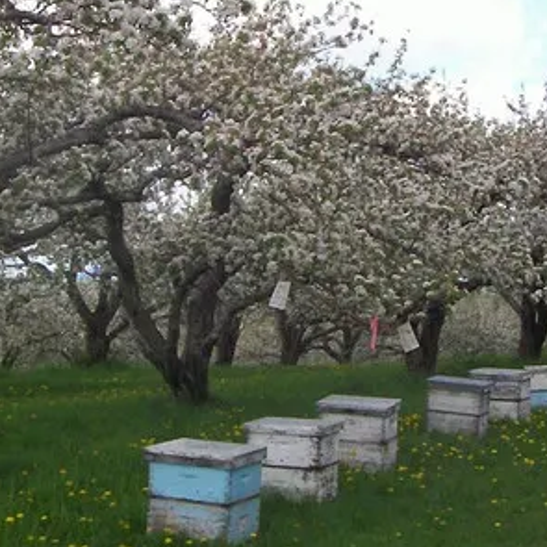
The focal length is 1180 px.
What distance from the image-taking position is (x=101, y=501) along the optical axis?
12.5m

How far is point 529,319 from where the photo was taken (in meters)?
30.8

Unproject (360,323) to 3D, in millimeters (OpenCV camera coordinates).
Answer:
(1754, 1001, 23677)

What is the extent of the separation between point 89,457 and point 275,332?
37328 millimetres

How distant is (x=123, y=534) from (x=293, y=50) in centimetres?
928

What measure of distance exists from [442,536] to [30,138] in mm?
7241

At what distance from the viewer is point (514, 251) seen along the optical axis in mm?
23616

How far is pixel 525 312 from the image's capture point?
30.7m

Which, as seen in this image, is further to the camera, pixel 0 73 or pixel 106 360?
pixel 106 360

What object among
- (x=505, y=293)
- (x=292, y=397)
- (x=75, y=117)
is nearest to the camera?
(x=75, y=117)

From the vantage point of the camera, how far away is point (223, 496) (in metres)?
11.2

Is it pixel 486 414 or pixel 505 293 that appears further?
pixel 505 293

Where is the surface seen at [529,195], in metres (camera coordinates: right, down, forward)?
(5.58, -1.70, 25.40)

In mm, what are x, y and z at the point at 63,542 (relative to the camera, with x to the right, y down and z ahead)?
(-1946, 2504, 11294)

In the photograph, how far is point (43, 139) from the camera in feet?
53.1

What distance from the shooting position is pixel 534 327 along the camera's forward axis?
30781 mm

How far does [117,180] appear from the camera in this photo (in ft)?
63.4

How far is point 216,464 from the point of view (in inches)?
439

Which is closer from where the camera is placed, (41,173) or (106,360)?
(41,173)

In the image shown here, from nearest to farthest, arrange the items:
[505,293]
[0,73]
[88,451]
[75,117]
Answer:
[0,73], [88,451], [75,117], [505,293]

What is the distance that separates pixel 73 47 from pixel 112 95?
11.2ft

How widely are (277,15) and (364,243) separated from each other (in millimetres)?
5352

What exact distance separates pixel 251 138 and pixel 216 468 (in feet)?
15.8
